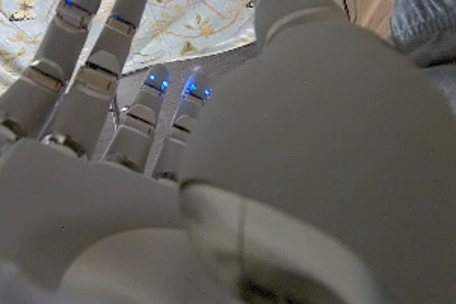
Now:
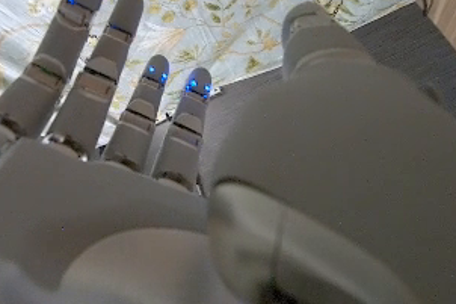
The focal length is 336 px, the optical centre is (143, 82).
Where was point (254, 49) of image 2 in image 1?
[191, 33]
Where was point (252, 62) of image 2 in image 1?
[188, 46]
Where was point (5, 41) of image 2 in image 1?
out of view
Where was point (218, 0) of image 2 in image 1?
out of view
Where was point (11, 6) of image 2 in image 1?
out of view
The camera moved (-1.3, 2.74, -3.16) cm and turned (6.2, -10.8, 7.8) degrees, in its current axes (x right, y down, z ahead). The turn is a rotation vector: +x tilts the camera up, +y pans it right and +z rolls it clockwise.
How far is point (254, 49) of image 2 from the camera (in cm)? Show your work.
In image 1: (191, 33)
Lens distortion: small
With the camera's turn undone = (191, 33) rotated by (-6.2, 10.8, -7.8) degrees = (252, 58)
Shift in y = 58 - 49 = 9 px, too small to triangulate
Estimated depth ≈ 82.1 cm
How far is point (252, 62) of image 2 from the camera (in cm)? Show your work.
In image 1: (188, 46)
Lens distortion: small
With the camera's turn undone = (188, 46) rotated by (-6.2, 10.8, -7.8) degrees = (251, 71)
Shift in y = 71 - 62 = 9 px, too small to triangulate
Estimated depth ≈ 86.3 cm
